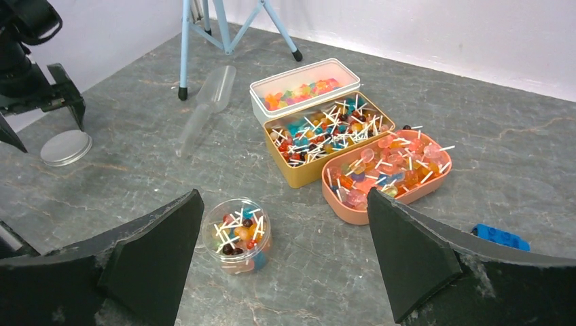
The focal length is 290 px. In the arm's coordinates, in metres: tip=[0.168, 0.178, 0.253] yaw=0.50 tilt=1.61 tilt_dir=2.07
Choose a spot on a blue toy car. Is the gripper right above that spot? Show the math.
Blue toy car: at (509, 237)
Spot straight below the gripper: (300, 321)
Offset right in the image: about 0.264 m
Offset up in the image: about 0.084 m
Image right, in the arm's axes = (cos(yaw), sin(yaw)) = (cos(0.50), sin(0.50)) = (0.878, 0.479)
Image up, in the arm's axes = (-sin(yaw), cos(yaw)) = (-0.479, 0.878)
Move = offset right * image right + offset up * image up = 0.264 * (0.878, 0.479) + 0.084 * (-0.479, 0.878) = (0.192, 0.200) m
Target = tip + move = (0.168, 0.178) + (0.192, 0.200) = (0.360, 0.378) m
Distance to move = sqrt(0.192^2 + 0.200^2) = 0.277 m
Lined up (within 0.02 m)? 0.277 >= 0.02, so no
